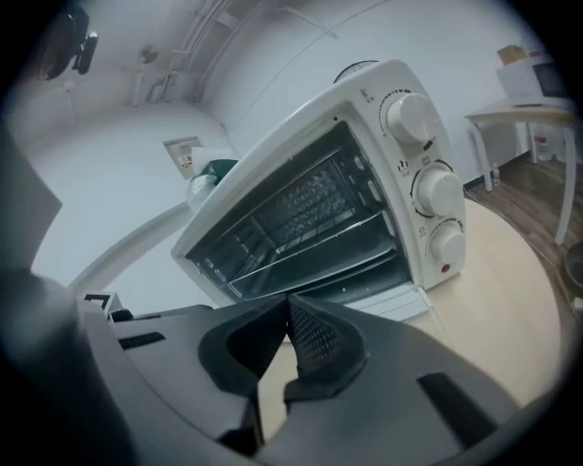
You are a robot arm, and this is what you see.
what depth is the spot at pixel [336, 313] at 7.1 cm
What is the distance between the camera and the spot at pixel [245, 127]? 151.3 cm
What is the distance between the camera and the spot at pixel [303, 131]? 9.6 cm
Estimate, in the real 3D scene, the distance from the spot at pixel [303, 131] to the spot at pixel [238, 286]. 31.1 cm
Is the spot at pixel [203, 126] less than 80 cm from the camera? nope
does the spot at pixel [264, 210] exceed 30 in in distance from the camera nope
